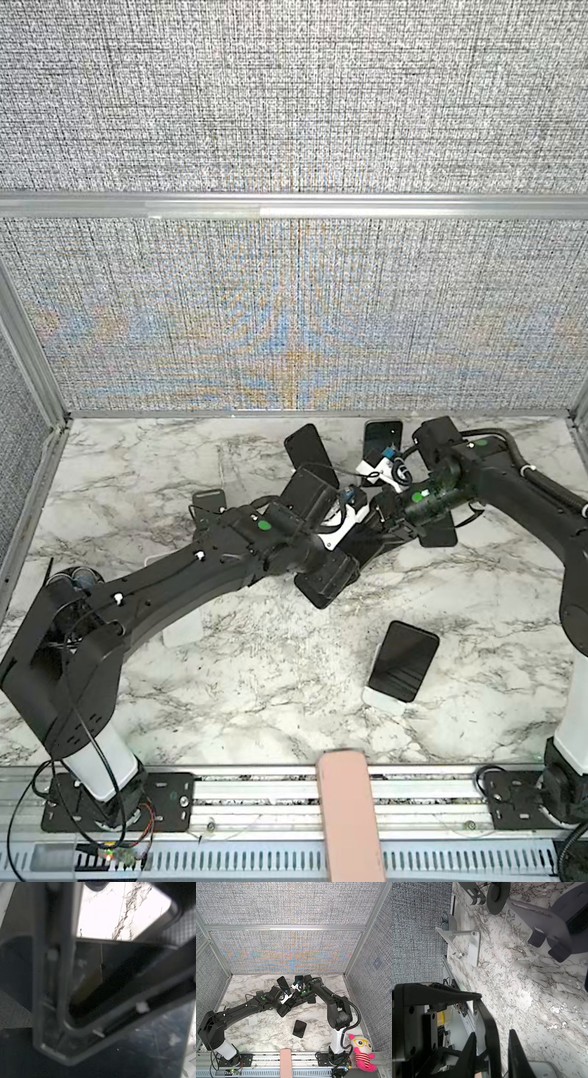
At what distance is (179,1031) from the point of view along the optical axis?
82 millimetres

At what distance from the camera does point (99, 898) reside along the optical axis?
0.267 meters

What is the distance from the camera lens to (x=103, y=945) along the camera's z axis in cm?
7.2

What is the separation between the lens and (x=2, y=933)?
225 mm

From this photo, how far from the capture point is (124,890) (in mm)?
275

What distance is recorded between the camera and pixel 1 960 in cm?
6.9

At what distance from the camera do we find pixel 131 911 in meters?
0.270

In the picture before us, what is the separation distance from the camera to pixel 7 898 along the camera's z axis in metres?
0.245
